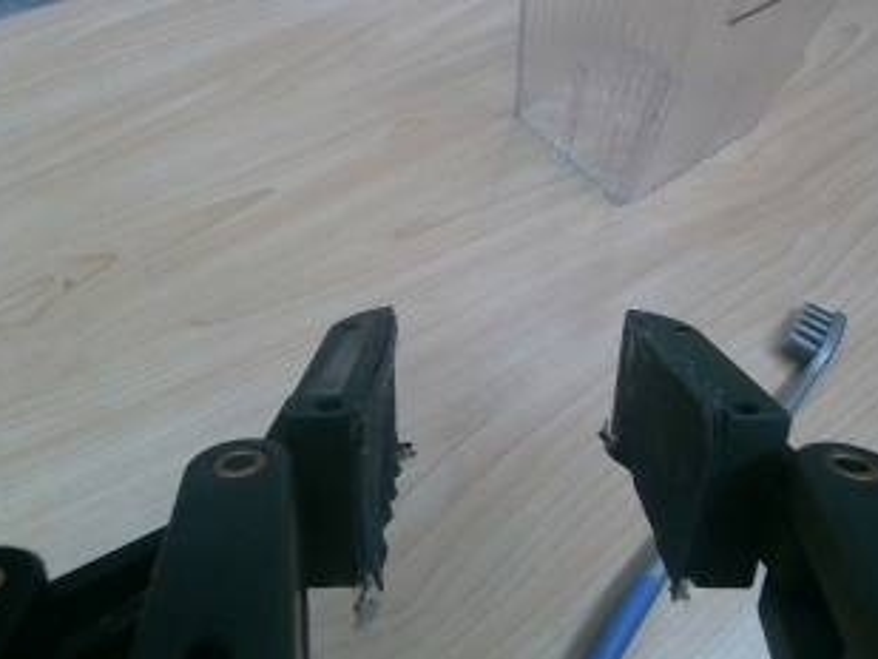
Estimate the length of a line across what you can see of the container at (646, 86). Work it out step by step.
Actual size ≈ 11.9 cm
Edges: (515, 102), (771, 102)
Size in the image = 771 − 515 = 256 px
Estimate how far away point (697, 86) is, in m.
0.233
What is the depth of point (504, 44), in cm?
34.1
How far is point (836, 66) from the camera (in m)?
0.339
